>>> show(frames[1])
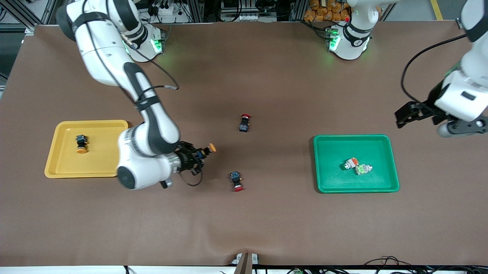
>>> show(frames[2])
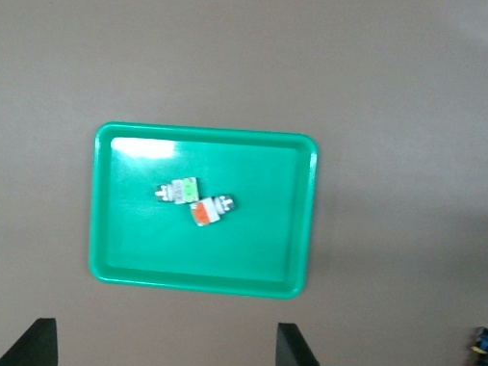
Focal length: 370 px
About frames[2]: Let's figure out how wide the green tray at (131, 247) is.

Around 34.0 centimetres across.

